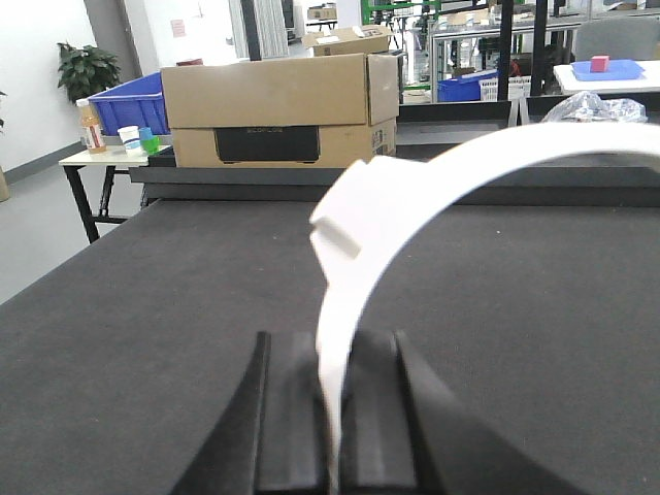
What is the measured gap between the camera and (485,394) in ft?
1.828

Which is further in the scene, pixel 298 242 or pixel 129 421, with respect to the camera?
pixel 298 242

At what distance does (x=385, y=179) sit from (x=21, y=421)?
2.120 ft

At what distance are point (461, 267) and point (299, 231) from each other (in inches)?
12.77

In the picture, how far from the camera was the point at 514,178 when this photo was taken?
3.080 feet

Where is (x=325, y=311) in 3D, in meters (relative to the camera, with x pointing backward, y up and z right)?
(-0.099, -0.016, 0.000)

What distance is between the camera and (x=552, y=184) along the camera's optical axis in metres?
0.930

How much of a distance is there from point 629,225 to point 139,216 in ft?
3.130

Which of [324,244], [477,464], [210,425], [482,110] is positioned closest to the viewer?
[477,464]

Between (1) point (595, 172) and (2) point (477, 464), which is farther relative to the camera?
(1) point (595, 172)

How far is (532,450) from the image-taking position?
48.7 cm

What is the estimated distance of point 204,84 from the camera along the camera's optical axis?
108.8cm

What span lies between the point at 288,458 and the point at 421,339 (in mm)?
598

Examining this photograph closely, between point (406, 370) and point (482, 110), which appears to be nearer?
point (406, 370)

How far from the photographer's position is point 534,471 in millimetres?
68

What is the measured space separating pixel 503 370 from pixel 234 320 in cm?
36.7

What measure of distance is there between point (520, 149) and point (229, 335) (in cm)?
63.9

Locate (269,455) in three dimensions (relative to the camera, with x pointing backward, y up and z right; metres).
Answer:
(-0.075, -0.033, -0.008)

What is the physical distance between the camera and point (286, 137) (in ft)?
3.531

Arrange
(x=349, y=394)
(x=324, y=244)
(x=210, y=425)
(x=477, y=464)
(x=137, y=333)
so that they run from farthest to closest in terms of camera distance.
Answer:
(x=137, y=333) → (x=210, y=425) → (x=324, y=244) → (x=349, y=394) → (x=477, y=464)

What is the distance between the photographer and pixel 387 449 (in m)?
0.078

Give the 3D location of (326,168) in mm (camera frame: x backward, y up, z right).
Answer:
(-1047, 129, 1)

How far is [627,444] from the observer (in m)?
0.480
